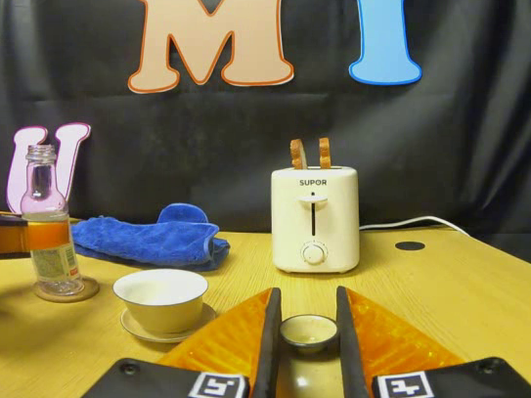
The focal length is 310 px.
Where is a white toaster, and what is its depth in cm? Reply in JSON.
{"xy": [314, 195], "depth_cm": 42.1}
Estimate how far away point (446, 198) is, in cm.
66.4
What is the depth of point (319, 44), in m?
0.639
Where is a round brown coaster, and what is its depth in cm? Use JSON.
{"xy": [88, 292], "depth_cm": 28.2}
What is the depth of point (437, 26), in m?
0.647
